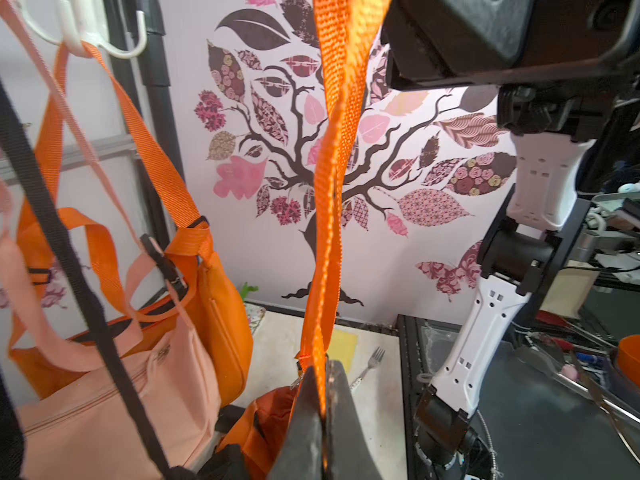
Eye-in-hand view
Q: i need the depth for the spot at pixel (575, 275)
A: ~76.2 cm
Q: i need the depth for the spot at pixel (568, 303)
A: ~80.3 cm
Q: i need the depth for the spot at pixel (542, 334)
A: ~72.2 cm
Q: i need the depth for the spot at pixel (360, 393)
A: ~60.2 cm
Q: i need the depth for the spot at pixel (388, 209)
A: ~67.9 cm
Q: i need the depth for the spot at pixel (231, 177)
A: ~72.6 cm
